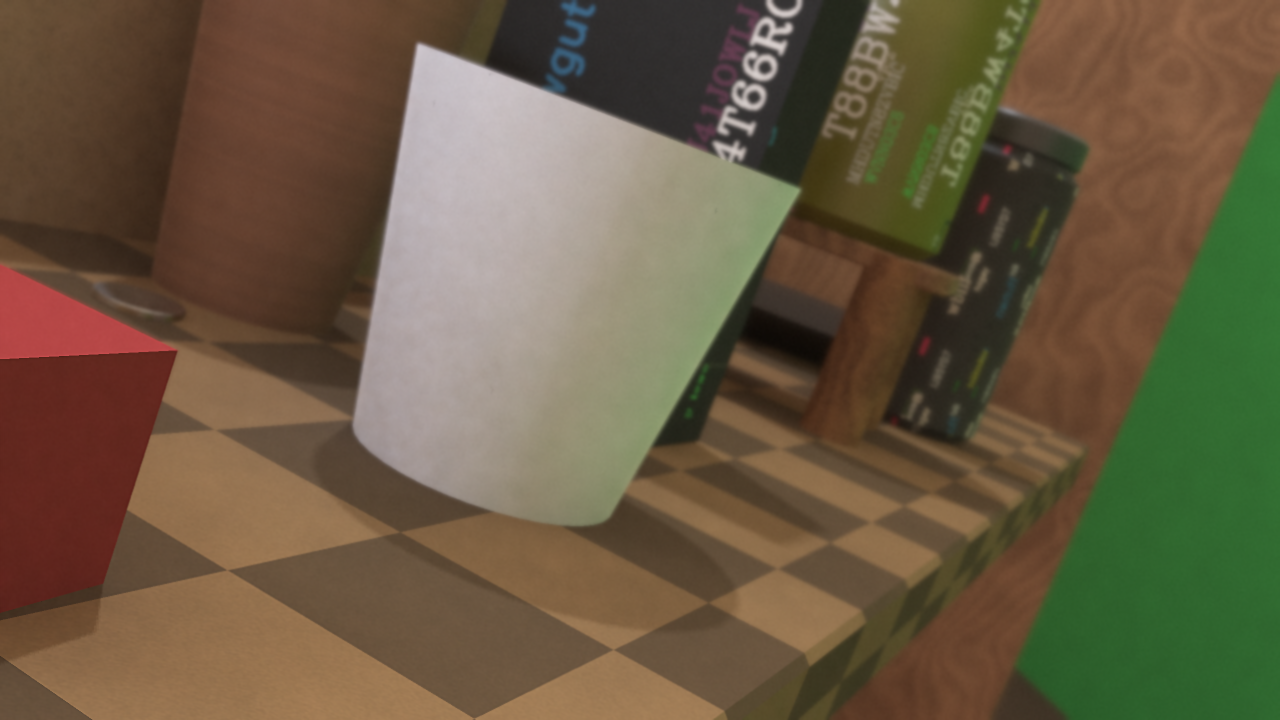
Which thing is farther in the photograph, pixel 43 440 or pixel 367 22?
pixel 367 22

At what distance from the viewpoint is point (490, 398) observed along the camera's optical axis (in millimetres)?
260

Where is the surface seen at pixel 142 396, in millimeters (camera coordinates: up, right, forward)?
(-5, -63, 169)

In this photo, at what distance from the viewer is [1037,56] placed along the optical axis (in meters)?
0.87

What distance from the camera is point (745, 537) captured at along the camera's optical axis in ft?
1.05

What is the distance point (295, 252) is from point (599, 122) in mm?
128

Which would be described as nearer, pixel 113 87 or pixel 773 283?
pixel 113 87

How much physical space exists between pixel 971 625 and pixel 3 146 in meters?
0.71

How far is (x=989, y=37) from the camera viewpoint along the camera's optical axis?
487mm

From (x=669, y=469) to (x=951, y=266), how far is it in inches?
10.45

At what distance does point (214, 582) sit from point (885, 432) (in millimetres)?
414

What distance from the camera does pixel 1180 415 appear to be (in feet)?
10.45

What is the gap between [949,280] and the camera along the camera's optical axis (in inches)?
19.36

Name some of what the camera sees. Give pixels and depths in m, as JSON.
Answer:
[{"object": "jar", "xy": [992, 272], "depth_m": 0.578}]

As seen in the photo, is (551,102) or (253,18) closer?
(551,102)

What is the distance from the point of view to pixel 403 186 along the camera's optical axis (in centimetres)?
26.9

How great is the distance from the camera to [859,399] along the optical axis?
19.44 inches

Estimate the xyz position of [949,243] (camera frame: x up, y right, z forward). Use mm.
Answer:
(51, 135, 581)
